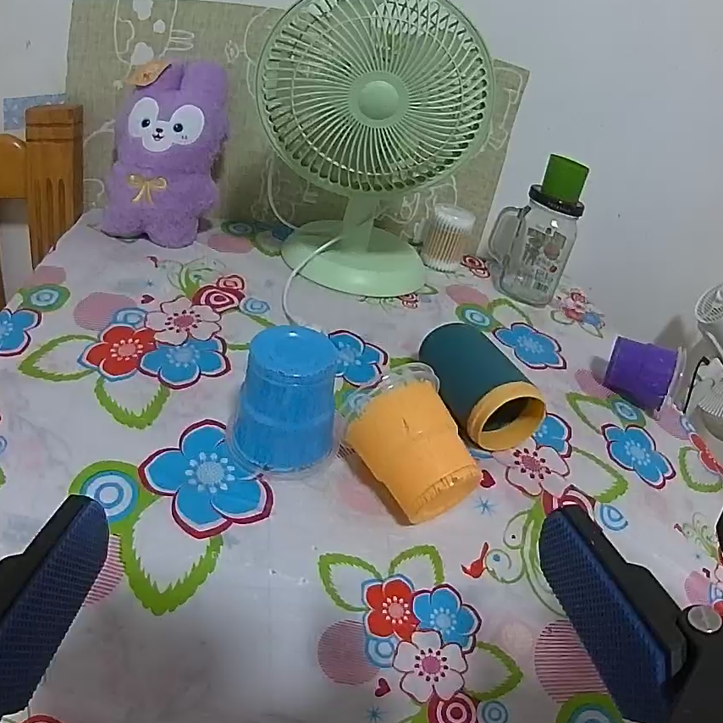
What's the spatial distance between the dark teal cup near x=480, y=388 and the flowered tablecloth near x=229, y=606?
Roughly 23.1 centimeters

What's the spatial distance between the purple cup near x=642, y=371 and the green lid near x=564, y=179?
Roughly 24.6 centimeters

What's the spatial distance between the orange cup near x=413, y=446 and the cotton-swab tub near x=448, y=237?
Roughly 40.8 centimeters

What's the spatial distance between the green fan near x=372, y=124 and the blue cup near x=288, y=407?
Roughly 26.6 centimeters

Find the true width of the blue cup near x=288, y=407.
Roughly 5.8 centimeters

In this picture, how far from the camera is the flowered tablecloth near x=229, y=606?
Roughly 24.8 centimeters

